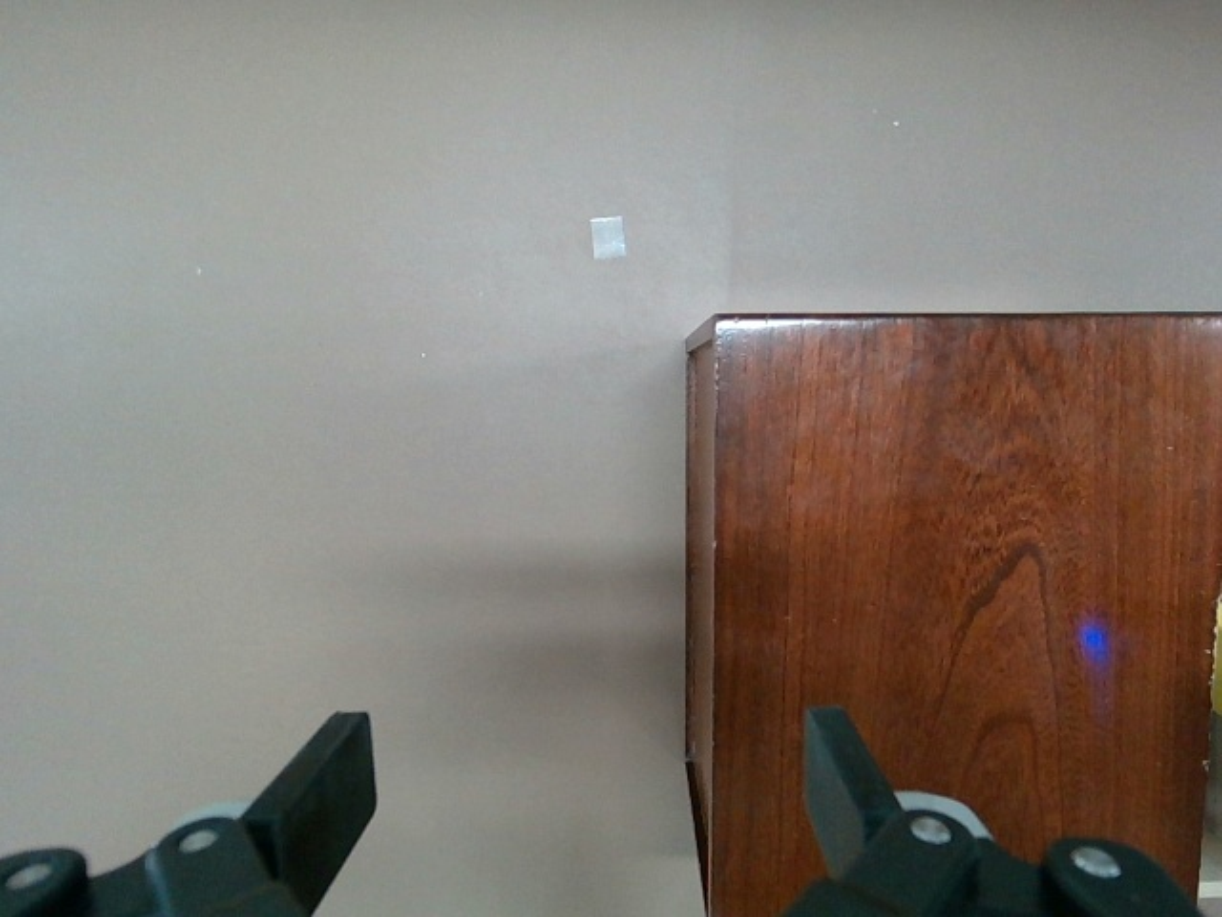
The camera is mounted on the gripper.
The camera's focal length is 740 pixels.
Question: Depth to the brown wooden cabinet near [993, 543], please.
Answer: Around 14.3 inches.

